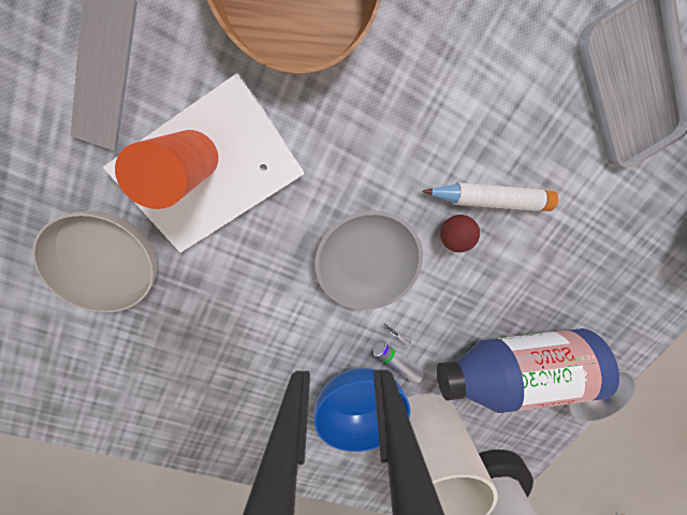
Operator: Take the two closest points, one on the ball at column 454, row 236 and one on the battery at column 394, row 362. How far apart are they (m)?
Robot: About 0.10m.
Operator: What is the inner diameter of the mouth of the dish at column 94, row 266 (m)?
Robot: About 0.07m.
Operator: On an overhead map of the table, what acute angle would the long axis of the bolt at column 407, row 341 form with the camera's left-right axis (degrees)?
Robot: About 43 degrees.
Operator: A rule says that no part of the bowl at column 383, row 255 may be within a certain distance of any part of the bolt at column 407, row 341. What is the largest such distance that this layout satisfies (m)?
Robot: About 0.03m.
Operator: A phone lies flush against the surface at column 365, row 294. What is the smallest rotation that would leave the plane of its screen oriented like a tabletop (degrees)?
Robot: About 40 degrees.
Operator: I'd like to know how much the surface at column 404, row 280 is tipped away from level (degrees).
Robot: About 48 degrees.
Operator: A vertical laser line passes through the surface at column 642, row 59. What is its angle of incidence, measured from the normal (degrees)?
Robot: About 0 degrees.
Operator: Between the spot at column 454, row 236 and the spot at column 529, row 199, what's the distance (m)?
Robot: About 0.06m.
